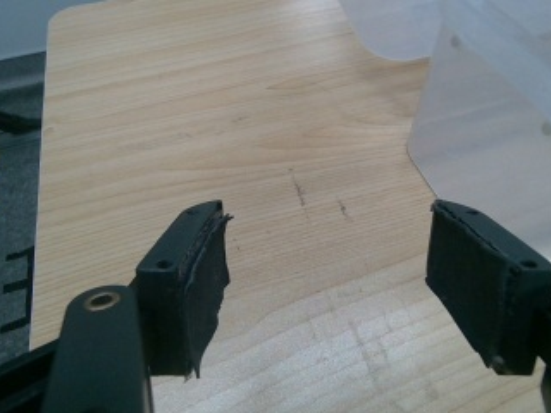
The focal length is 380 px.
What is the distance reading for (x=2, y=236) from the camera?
933 mm

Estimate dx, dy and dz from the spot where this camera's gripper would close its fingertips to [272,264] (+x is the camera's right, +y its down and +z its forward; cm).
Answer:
(-1.5, 2.3, 8.5)

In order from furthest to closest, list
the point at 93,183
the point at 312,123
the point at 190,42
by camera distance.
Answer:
the point at 190,42, the point at 312,123, the point at 93,183

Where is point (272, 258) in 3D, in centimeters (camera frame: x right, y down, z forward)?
(-0.1, 2.8, 20.0)

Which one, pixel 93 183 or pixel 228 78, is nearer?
pixel 93 183

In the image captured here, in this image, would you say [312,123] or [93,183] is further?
[312,123]

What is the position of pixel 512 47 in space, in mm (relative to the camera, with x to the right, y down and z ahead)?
(87, -59, 133)

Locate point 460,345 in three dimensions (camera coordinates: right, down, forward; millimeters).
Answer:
(86, 64, 169)

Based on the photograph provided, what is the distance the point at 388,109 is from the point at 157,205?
0.553 ft

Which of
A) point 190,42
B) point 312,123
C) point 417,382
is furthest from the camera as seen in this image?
point 190,42

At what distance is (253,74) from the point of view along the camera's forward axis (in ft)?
0.953

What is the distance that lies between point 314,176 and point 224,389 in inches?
5.03

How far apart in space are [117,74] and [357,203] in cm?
21.5

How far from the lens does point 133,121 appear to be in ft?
0.873

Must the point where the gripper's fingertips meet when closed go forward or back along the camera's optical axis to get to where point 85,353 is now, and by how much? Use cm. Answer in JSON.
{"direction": "back", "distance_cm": 5.6}

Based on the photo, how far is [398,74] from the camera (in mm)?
283

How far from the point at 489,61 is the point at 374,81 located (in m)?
0.141

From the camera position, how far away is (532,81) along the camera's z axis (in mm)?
128

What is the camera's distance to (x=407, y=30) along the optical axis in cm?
30.4

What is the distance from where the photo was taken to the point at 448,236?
0.089 m

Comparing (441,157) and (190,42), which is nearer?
(441,157)

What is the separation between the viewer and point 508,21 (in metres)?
0.134

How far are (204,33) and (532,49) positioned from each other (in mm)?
268

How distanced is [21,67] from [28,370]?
5.037 ft

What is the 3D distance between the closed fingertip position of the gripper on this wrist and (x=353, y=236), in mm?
97

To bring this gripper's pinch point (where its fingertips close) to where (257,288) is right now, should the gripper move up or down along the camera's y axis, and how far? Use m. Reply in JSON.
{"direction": "down", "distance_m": 0.034}

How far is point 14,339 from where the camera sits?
0.791 metres
